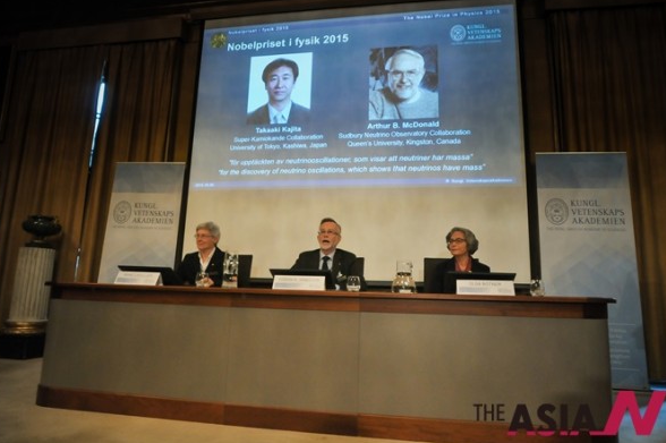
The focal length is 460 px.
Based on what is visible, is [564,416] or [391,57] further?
[391,57]

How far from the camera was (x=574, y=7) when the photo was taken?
15.1 feet

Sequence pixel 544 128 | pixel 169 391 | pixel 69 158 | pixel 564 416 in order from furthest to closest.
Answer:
pixel 69 158 > pixel 544 128 > pixel 169 391 > pixel 564 416

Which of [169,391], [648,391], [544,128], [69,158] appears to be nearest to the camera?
[169,391]

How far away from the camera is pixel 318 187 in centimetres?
458

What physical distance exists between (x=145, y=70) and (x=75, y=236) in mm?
2124

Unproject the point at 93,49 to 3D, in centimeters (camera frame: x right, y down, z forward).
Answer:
(-300, -216, 580)

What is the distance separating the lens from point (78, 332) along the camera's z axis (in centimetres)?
275

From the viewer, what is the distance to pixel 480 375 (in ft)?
7.44

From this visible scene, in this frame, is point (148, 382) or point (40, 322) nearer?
point (148, 382)

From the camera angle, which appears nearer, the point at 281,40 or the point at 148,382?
the point at 148,382

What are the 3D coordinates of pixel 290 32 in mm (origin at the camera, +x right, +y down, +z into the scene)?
(-451, -2010, 4906)

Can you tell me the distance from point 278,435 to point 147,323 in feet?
3.24

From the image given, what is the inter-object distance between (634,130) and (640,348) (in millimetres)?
2025

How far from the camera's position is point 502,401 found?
223 centimetres

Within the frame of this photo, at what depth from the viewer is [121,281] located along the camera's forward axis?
111 inches

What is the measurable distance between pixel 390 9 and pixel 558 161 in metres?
2.25

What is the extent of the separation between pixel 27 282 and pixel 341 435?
4.07m

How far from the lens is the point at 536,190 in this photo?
432cm

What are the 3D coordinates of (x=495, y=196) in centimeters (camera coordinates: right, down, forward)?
(149, -23, 423)

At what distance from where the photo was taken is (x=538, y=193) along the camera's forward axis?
13.8 feet

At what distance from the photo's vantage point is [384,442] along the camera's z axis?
7.28 feet

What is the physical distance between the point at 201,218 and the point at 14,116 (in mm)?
3205
